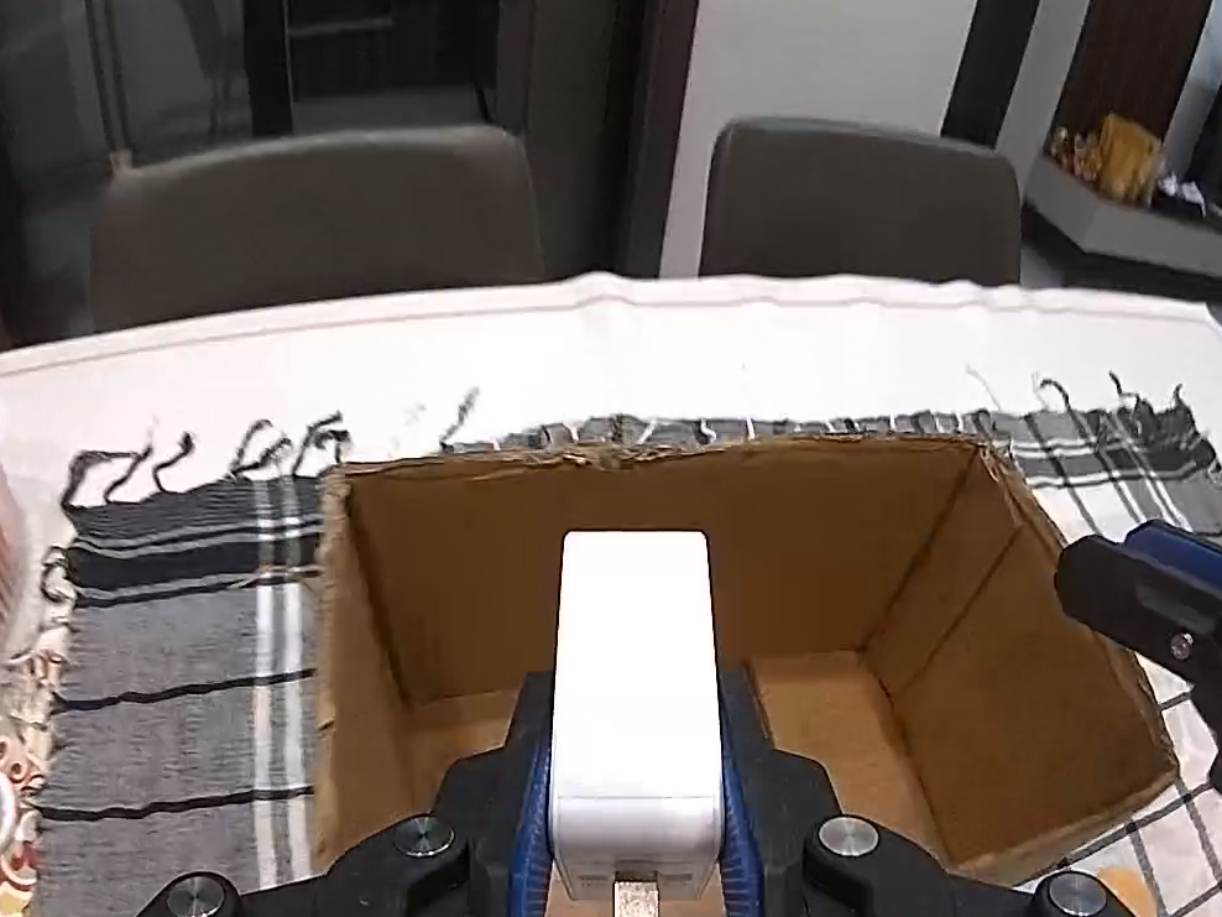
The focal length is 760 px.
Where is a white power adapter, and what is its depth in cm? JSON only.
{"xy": [638, 753], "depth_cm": 9.3}
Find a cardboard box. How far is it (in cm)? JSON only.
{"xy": [878, 574], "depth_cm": 31.1}
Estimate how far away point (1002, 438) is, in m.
0.51
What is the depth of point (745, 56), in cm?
122.0
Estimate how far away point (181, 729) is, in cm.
29.7
